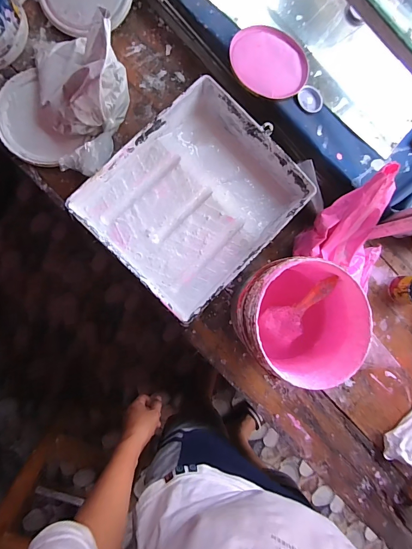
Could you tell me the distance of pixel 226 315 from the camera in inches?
24.88

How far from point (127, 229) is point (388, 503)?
0.73m

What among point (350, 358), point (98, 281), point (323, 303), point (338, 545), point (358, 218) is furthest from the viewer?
point (98, 281)

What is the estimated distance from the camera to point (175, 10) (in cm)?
57.6

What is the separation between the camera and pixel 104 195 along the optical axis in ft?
1.90

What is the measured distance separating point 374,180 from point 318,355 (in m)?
0.30

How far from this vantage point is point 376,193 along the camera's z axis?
51.5cm

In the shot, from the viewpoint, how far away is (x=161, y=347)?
4.366ft

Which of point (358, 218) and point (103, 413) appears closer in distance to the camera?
point (358, 218)

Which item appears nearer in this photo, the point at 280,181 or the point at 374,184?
the point at 374,184

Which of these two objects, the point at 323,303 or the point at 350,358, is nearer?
the point at 350,358

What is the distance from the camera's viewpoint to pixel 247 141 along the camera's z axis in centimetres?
60.8

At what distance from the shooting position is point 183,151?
0.60 meters

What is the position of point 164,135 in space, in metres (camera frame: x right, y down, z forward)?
(-0.077, -0.259, 0.595)

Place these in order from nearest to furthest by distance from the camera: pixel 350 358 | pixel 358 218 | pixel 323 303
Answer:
pixel 350 358 → pixel 358 218 → pixel 323 303

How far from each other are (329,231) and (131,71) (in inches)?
19.00

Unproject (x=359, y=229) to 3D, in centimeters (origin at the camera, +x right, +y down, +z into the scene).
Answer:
(27.4, -8.2, 56.9)

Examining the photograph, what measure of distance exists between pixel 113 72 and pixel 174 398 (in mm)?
1143

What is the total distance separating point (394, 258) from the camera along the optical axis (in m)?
0.65

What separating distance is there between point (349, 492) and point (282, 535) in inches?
14.86

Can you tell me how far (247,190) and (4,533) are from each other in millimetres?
825

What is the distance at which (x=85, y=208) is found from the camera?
0.57 meters

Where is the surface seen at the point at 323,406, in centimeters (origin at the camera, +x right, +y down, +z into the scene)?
(23.2, 25.9, 64.7)
